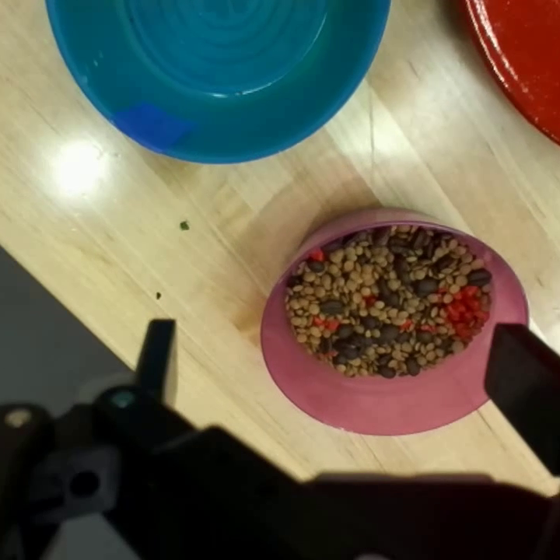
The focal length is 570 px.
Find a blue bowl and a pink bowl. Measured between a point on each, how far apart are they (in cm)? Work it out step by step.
Blue bowl: at (216, 76), depth ≈ 25.3 cm
Pink bowl: at (369, 405), depth ≈ 30.4 cm
Difference across the image ≈ 17.7 cm
Depth difference = 30.4 - 25.3 = 5.1 cm
Distance = √(difference across the image² + depth difference²) = √(17.7² + 5.1²) = 18.4 cm
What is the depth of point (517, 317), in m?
0.259
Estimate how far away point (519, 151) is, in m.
0.262
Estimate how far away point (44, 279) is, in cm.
32.2
